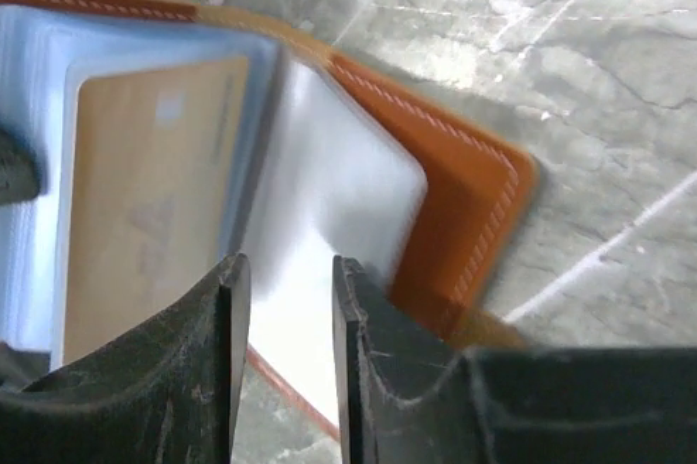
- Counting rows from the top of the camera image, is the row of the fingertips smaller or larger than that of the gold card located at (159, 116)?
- Larger
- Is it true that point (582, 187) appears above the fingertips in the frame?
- Yep
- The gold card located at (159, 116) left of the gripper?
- Yep
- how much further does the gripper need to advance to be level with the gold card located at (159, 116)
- 22 millimeters
